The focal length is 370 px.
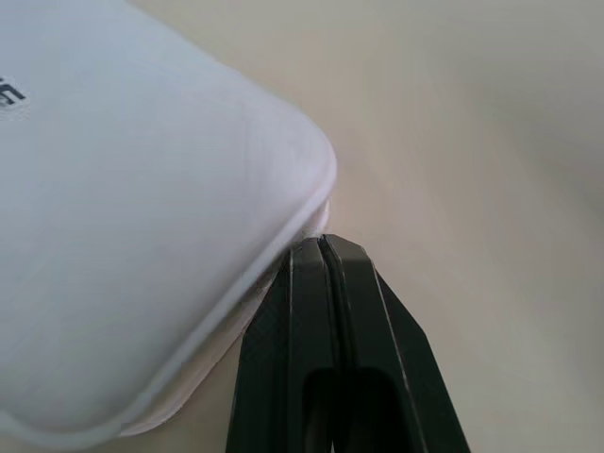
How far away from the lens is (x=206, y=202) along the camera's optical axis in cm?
8.2

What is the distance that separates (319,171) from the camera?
0.292 feet

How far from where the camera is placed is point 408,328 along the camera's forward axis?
62 mm

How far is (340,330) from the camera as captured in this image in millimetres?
60

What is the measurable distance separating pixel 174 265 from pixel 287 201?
1.09 inches

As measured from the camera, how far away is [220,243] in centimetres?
7.8

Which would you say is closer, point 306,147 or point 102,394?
point 102,394

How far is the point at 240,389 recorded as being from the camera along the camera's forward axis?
5.5 centimetres

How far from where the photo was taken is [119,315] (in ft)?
0.23

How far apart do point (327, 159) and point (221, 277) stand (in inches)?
1.53

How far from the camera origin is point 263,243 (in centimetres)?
7.9

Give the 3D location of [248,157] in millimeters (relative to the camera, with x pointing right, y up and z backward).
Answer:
(-11, 16, -89)

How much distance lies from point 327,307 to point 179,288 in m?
0.03

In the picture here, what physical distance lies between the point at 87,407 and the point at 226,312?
29mm

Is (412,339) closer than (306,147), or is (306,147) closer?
(412,339)

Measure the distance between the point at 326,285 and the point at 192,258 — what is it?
28mm

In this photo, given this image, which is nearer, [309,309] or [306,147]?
[309,309]

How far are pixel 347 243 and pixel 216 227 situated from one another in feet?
0.09

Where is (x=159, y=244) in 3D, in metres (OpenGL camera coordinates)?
(-0.028, -0.004, -0.077)

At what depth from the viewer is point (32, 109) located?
3.74 inches

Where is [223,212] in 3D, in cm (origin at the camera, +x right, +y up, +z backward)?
(-1.6, 0.3, -8.1)
